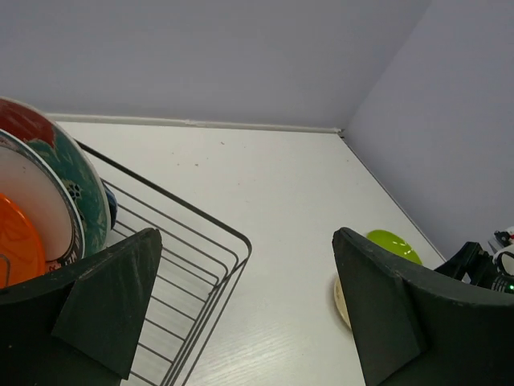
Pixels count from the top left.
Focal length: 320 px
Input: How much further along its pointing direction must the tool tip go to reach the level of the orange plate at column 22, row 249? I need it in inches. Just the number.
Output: 3.2
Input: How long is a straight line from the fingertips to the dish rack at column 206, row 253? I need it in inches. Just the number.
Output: 15.5
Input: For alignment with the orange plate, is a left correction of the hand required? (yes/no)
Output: Yes.
